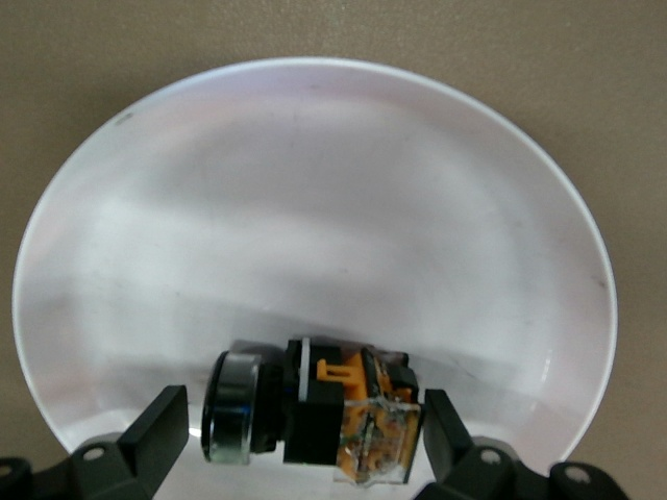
**Question:** At what distance from the camera does the switch near (301, 431) appear in millimeters?
**Answer:** about 121 millimetres

**Question:** What's the horizontal offset of the plate near (313, 186) from the tool tip in this view in millimeters?
**Answer:** right: 4 millimetres

**Question:** Along the gripper frame's vertical axis, how far is the plate near (313, 186) from where the gripper points in millimeters?
**Answer:** up: 84 millimetres

